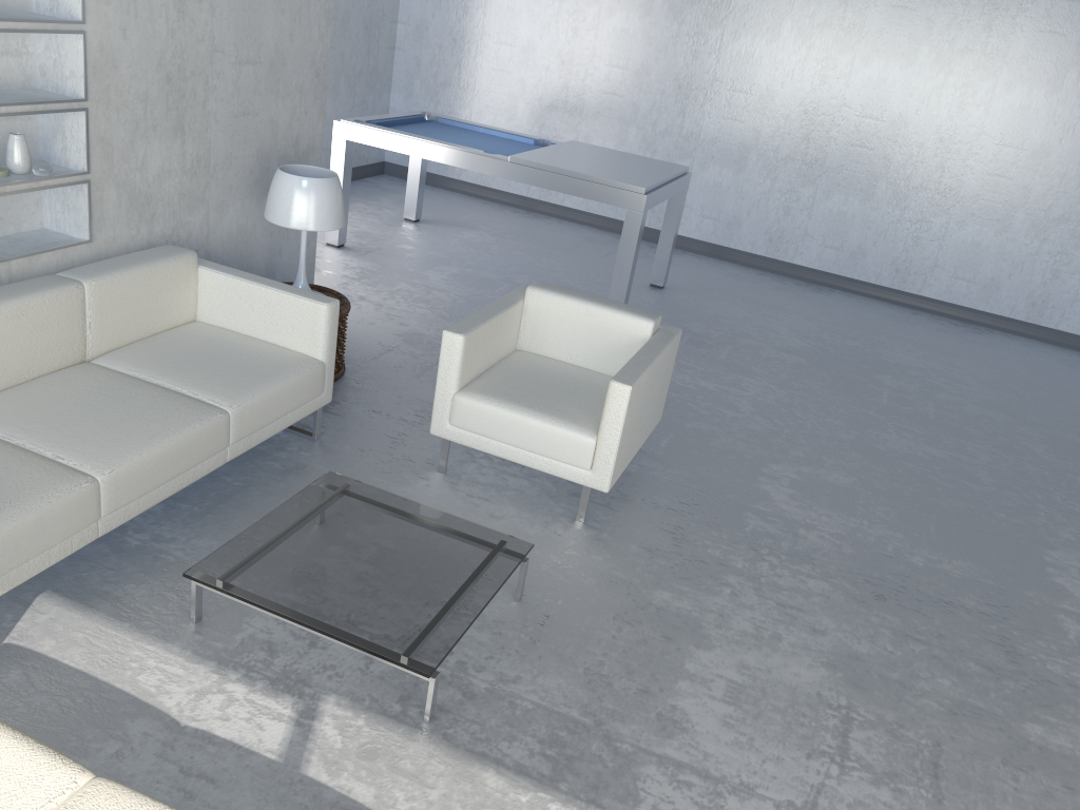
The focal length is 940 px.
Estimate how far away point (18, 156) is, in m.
3.14
